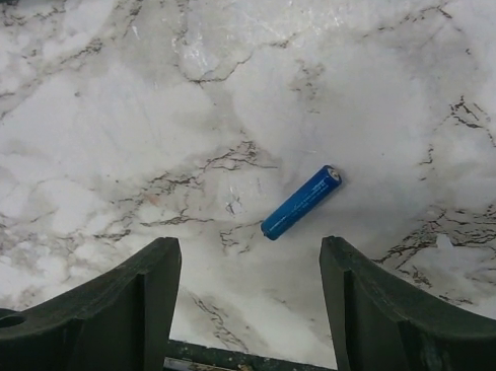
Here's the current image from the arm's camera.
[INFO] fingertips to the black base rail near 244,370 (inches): 5
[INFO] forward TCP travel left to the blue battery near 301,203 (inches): 1
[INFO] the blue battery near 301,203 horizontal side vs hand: right
